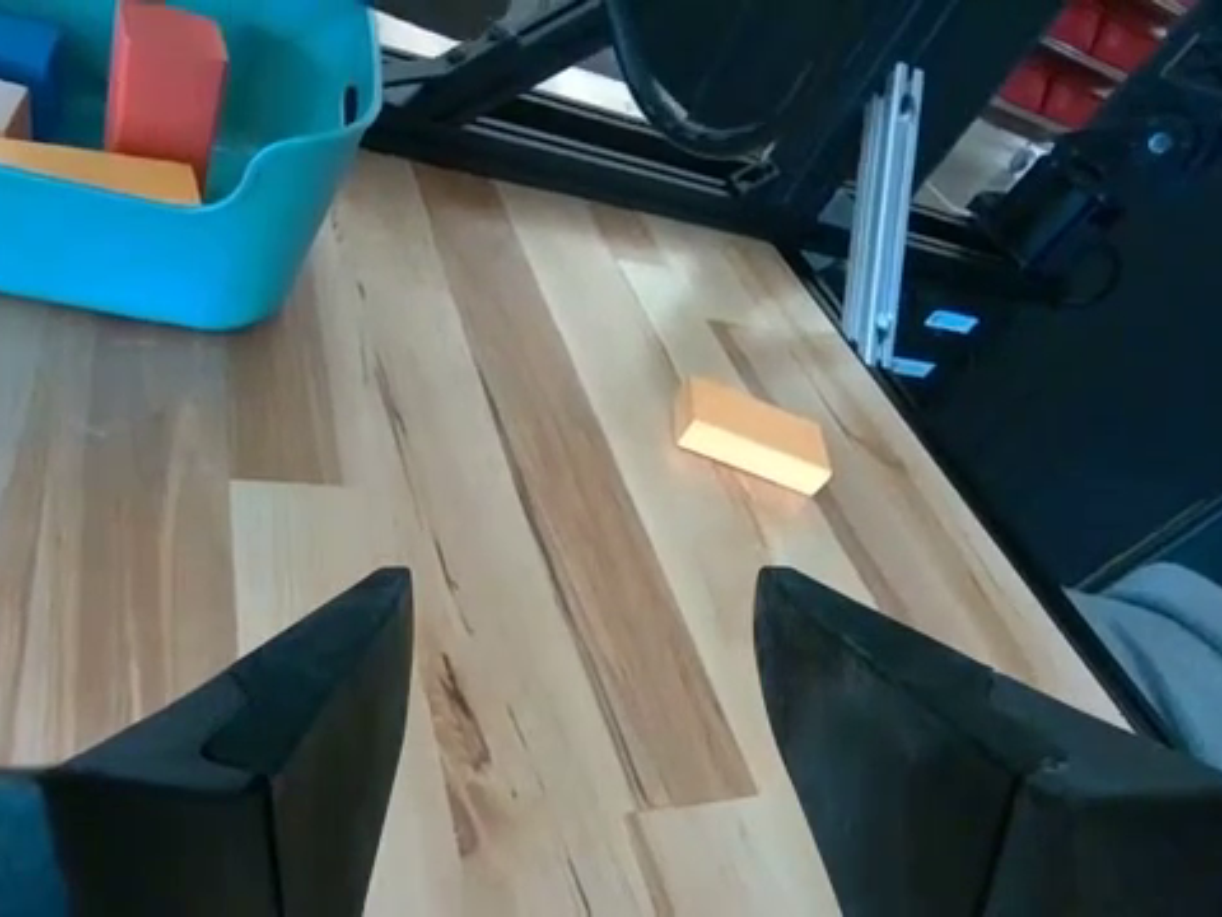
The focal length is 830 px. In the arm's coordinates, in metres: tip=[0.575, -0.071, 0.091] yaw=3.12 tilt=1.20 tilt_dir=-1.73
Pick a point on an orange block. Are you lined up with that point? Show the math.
Orange block: pixel (742, 431)
Where the gripper would land if lowered straight down: (404, 882)
Error right in the image: about 0.108 m
Error up in the image: about 0.171 m
Image right, in the arm's axes = (cos(yaw), sin(yaw)) = (cos(3.12), sin(3.12)) = (-1.000, 0.022)
Image up, in the arm's axes = (-sin(yaw), cos(yaw)) = (-0.022, -1.000)
Move = error right * image right + error up * image up = 0.108 * (-1.000, 0.022) + 0.171 * (-0.022, -1.000) = (-0.112, -0.169) m
Goal = tip + move = (0.575, -0.071) + (-0.112, -0.169) = (0.463, -0.240) m
Distance to move = sqrt((-0.112)^2 + (-0.169)^2) = 0.203 m
Lined up (within 0.02 m)? 0.203 >= 0.02, so no
